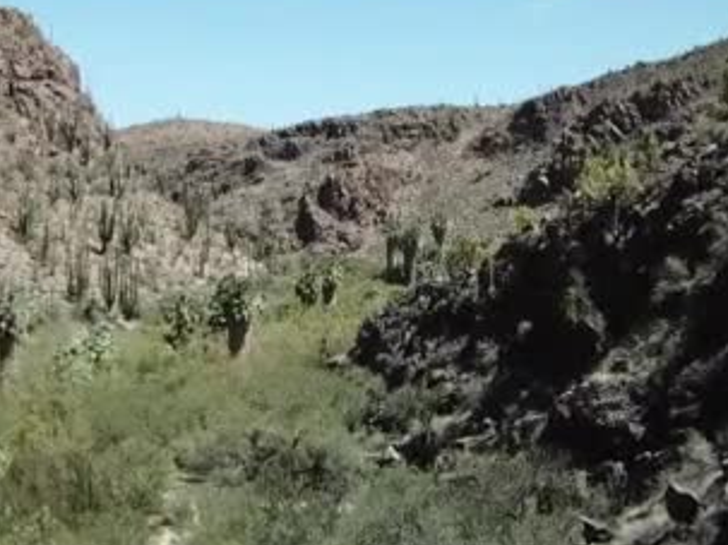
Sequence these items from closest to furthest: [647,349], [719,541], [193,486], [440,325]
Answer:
[719,541] → [647,349] → [193,486] → [440,325]

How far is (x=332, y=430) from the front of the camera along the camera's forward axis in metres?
24.0

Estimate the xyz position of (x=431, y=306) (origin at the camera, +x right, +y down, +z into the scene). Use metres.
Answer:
(1.44, 0.73, 28.69)

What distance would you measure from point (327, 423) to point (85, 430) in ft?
15.4

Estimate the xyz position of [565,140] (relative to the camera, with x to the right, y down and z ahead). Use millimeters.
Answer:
(11250, -7378, 75012)

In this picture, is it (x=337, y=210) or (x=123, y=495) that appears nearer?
(x=123, y=495)

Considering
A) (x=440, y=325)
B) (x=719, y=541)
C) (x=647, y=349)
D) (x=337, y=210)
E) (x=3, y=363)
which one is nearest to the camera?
(x=719, y=541)

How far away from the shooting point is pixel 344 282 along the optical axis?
5759 centimetres

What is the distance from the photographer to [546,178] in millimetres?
69964

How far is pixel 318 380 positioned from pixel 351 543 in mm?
12038

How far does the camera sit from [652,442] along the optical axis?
55.2 feet

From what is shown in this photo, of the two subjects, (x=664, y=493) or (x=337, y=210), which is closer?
(x=664, y=493)

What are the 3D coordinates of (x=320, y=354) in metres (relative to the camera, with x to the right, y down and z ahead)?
(-1.11, 2.09, 33.77)

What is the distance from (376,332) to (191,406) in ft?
16.8

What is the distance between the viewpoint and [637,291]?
66.5ft

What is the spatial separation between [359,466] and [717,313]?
21.4ft

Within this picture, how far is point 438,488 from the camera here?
730 inches

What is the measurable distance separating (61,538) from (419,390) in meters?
7.80

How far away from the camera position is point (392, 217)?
78.9 m

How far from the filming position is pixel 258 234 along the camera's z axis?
7266 cm

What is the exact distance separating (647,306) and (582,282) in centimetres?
196

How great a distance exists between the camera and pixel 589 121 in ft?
242

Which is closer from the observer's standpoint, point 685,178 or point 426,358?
point 685,178
